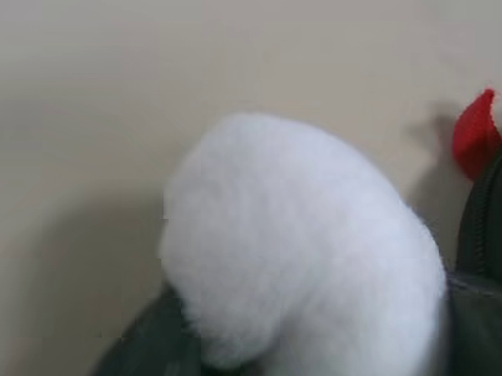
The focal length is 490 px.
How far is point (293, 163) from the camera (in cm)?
7.8
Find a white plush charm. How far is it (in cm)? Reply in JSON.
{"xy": [305, 302], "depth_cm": 7.4}
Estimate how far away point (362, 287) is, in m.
0.075
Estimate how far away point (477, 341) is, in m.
0.076
